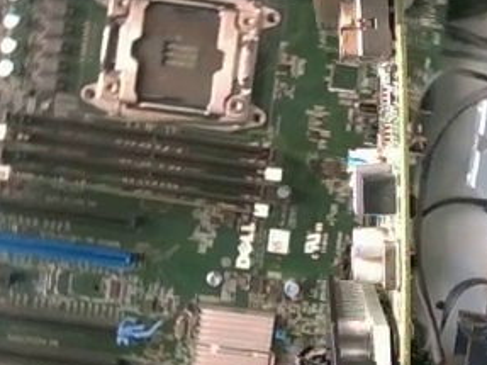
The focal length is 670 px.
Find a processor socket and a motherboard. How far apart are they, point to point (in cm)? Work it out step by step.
Processor socket: pixel (179, 44), depth ≈ 36.9 cm
Motherboard: pixel (138, 138), depth ≈ 37.0 cm
Difference in the image plane ≈ 5.6 cm
Depth difference = 37.0 - 36.9 = 0.1 cm
Total distance = √(difference in the image plane² + depth difference²) = √(5.6² + 0.1²) = 5.6 cm
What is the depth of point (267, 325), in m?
0.371
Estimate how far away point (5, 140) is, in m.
0.363
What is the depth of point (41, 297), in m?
0.375
